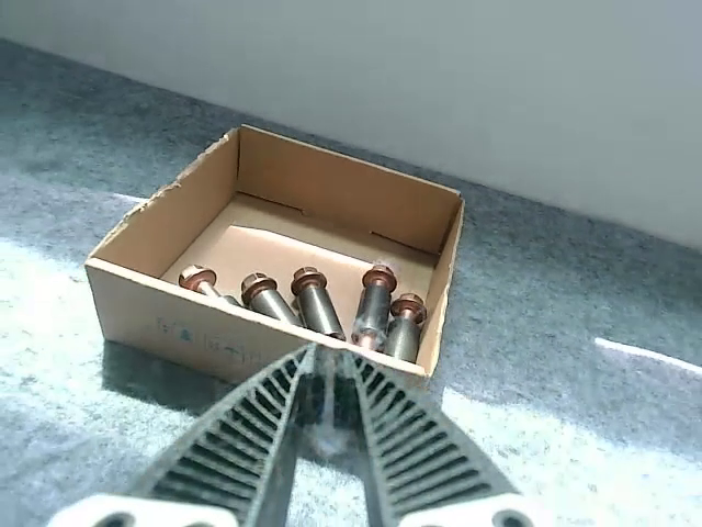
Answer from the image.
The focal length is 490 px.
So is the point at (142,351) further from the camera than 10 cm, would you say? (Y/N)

Y

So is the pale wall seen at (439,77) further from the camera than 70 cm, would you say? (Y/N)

N

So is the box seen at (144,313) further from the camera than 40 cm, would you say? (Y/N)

N

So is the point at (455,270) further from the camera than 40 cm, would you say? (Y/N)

N

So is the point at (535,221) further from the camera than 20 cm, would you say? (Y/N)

Y

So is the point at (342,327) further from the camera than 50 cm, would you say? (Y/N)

N

